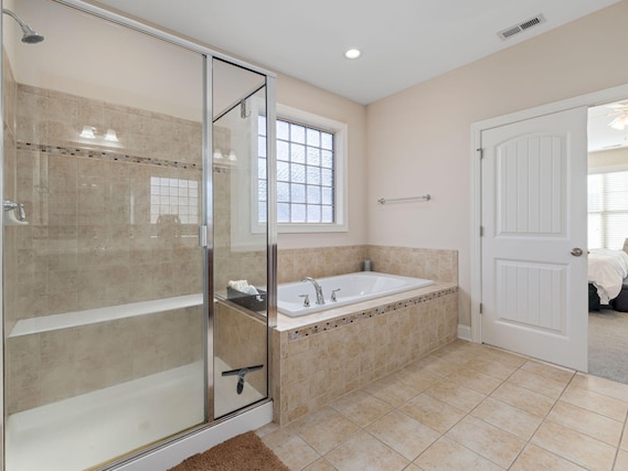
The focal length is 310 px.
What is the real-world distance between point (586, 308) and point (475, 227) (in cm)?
97

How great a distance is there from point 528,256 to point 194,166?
8.77 feet

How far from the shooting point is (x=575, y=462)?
1438 mm

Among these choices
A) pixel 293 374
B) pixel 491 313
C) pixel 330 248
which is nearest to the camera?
pixel 293 374

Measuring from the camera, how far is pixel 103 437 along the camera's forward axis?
5.34 ft

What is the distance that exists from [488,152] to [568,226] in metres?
0.86

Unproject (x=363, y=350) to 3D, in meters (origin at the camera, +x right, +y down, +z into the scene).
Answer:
(0.34, 0.78, 2.13)

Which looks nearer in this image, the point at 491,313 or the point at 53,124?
the point at 53,124

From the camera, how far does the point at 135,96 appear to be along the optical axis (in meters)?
2.16

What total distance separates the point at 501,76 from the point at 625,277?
342cm

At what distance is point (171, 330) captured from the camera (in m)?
2.21

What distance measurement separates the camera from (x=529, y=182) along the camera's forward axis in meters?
2.54

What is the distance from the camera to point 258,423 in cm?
173

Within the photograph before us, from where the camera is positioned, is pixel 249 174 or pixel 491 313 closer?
pixel 249 174

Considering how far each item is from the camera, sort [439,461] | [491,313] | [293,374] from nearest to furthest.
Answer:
[439,461]
[293,374]
[491,313]

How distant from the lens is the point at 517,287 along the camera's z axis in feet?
8.64

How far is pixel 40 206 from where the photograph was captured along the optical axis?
183 cm

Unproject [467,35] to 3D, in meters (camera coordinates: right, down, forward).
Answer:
(1.20, -1.56, 2.46)

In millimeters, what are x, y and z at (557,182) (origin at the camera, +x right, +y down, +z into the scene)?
(1865, -405, 2400)

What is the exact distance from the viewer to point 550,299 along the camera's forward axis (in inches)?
97.0

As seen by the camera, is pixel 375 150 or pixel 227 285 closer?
pixel 227 285

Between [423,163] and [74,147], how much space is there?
291 centimetres

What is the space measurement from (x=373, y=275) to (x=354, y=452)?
6.66ft
